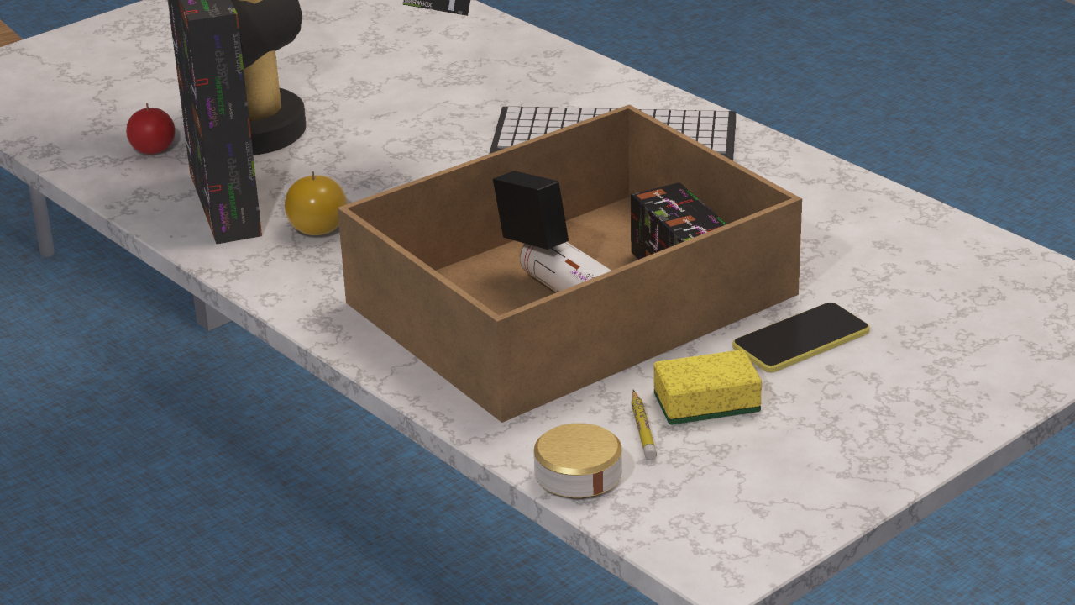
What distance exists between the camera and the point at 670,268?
2.19 metres

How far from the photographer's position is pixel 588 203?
2497 millimetres

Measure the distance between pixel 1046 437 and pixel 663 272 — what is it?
0.42 metres

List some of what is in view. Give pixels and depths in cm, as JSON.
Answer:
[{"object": "sponge", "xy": [707, 386], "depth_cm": 211.3}]

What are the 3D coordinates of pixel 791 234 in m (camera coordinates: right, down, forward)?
(0.274, -0.074, 2.284)

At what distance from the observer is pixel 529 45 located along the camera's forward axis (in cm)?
292.4

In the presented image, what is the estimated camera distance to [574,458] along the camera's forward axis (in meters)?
2.02

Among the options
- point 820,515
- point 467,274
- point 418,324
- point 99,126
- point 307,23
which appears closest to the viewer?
point 820,515

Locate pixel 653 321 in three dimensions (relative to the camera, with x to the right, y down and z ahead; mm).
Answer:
(121, 20, 2210)

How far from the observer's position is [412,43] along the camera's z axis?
294.3 cm

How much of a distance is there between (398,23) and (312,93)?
247mm

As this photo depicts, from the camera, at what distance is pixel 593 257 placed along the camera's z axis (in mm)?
2411

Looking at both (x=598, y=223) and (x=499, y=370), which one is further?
(x=598, y=223)

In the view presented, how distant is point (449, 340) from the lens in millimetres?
2172

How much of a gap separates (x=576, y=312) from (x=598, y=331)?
0.04 meters

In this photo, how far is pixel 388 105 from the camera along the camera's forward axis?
277.5 cm

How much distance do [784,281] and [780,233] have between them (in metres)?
0.06

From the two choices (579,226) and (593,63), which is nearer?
(579,226)
